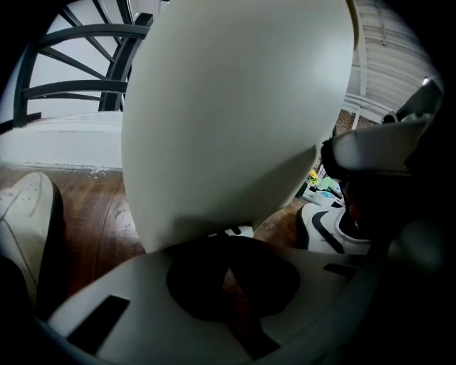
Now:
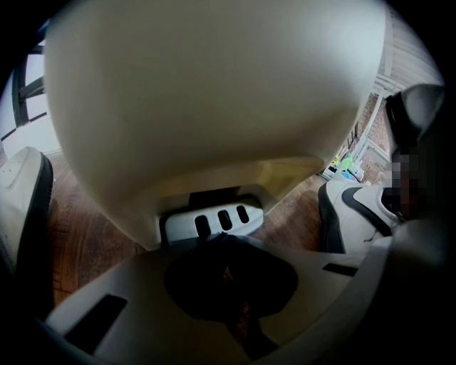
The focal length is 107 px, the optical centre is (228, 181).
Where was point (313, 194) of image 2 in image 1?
[292, 216]
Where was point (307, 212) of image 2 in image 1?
[285, 234]
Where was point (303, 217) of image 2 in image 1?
[281, 238]
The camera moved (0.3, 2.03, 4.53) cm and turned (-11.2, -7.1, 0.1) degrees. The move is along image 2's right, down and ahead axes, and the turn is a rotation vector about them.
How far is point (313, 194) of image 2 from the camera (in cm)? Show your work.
In image 1: (292, 216)
Lens distortion: too large to triangulate
Estimated depth ≈ 29.7 cm
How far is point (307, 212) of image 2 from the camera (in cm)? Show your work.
In image 1: (285, 234)
Lens distortion: too large to triangulate
Estimated depth ≈ 21.6 cm
